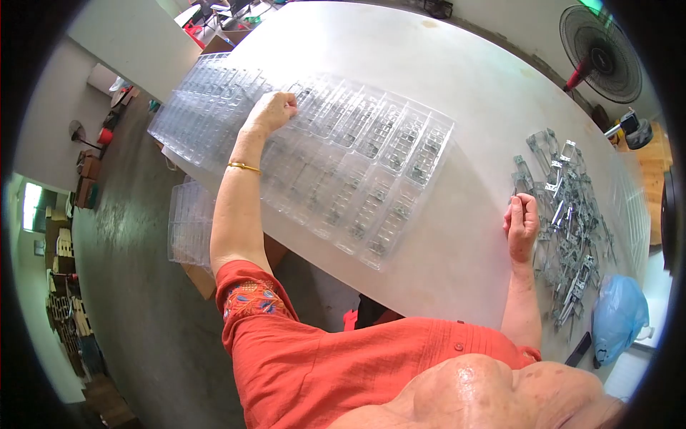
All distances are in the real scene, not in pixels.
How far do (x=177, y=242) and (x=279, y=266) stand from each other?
58.5 centimetres

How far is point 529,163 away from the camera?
382mm

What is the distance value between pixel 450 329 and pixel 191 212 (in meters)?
0.93

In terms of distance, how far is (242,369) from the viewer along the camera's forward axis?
16.9cm

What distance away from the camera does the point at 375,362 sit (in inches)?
8.25

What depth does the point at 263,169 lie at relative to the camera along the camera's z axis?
1.501ft

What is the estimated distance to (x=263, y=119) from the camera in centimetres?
33.3

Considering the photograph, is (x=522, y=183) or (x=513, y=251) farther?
(x=522, y=183)

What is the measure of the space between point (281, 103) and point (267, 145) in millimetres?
121

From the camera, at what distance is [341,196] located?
430 mm

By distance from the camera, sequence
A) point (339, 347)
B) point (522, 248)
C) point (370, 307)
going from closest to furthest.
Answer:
point (339, 347) → point (522, 248) → point (370, 307)

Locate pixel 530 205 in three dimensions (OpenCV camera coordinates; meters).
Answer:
(0.351, -0.027, 0.301)

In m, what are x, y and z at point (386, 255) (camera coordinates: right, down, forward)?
(0.081, 0.068, 0.413)

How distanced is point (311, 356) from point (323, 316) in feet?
3.29

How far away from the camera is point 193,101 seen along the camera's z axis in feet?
1.47

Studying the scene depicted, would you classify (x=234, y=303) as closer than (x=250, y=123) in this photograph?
Yes

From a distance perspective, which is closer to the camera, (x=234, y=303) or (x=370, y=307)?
(x=234, y=303)

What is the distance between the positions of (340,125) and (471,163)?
0.30m

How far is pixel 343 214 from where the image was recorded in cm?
42.3

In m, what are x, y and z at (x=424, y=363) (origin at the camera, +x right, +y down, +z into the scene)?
(0.103, 0.183, 0.223)

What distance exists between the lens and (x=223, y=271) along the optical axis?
0.27 metres

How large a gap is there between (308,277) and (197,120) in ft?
3.02

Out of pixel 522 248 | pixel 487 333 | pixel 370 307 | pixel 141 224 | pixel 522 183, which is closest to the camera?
pixel 487 333
